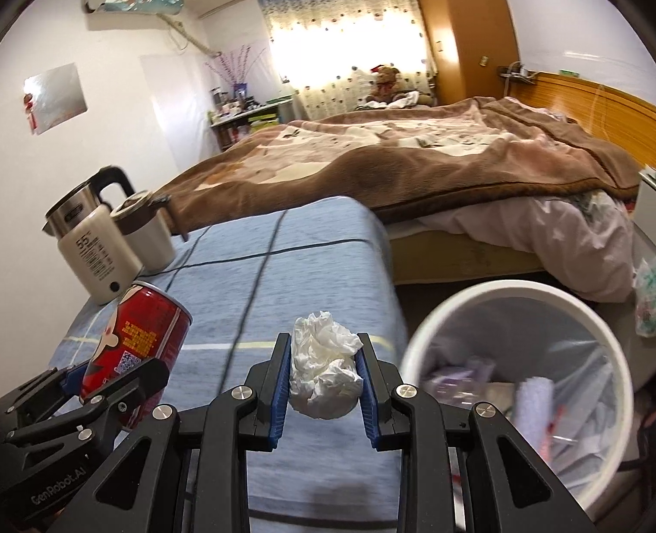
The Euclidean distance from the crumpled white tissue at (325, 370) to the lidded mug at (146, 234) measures four hundred seventeen millimetres.
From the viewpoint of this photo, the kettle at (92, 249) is three hundred thirty millimetres away.
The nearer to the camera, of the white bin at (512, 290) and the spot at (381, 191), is the white bin at (512, 290).
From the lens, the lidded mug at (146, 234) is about three hundred sixty-eight millimetres away.
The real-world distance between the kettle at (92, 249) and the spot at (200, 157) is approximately two thousand twenty-six millimetres.
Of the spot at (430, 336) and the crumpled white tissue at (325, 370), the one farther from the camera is the spot at (430, 336).
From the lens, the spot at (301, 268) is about three hundred twenty-three millimetres away.
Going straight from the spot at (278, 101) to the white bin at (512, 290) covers two thousand six hundred eighty-five millimetres.
